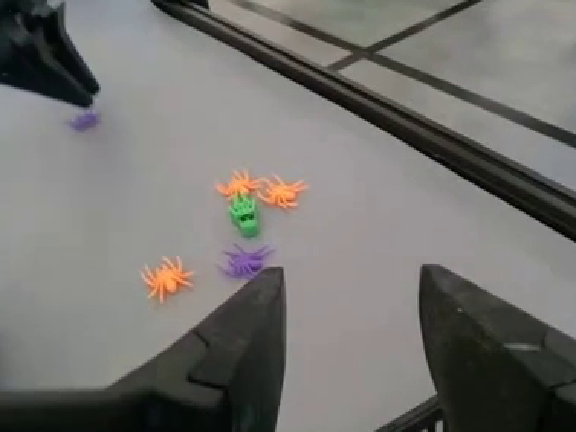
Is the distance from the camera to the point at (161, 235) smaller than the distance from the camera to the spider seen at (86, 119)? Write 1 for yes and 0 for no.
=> 1
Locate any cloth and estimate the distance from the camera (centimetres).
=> No cloth in view, so I can't say.
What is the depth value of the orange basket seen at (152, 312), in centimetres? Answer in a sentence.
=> I don't see an orange basket.
